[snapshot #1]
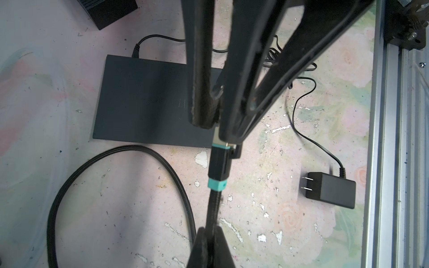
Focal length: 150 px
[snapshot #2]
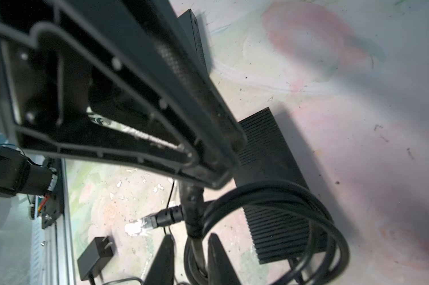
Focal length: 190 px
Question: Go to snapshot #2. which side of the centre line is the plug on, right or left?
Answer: left

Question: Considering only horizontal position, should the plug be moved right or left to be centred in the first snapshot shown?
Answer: left

